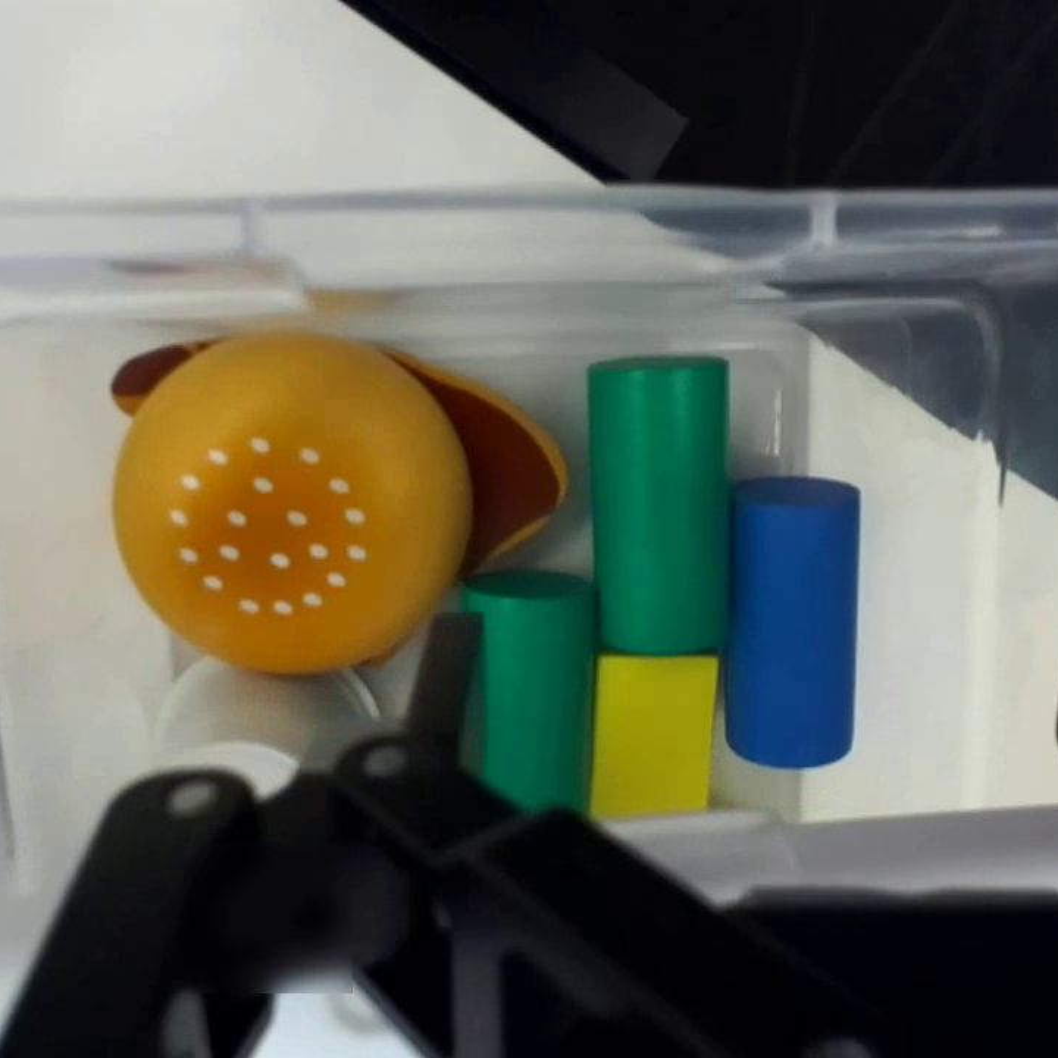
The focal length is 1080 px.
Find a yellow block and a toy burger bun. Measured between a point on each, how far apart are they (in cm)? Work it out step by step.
Yellow block: at (651, 736), depth ≈ 24.1 cm
Toy burger bun: at (296, 501), depth ≈ 19.8 cm
Offset in the image plane ≈ 8.6 cm
Depth offset = 24.1 − 19.8 = 4.3 cm
Total distance = √(offset in the image plane² + depth offset²) = √(8.6² + 4.3²) = 9.6 cm
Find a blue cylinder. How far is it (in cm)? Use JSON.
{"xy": [791, 626], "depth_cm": 23.3}
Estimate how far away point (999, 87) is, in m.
0.92
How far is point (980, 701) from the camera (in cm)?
27.5
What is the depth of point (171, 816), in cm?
10.4
